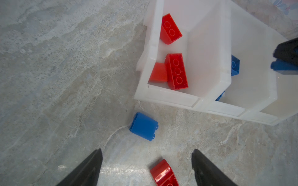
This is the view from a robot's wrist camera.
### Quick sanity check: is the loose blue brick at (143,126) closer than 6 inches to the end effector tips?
Yes.

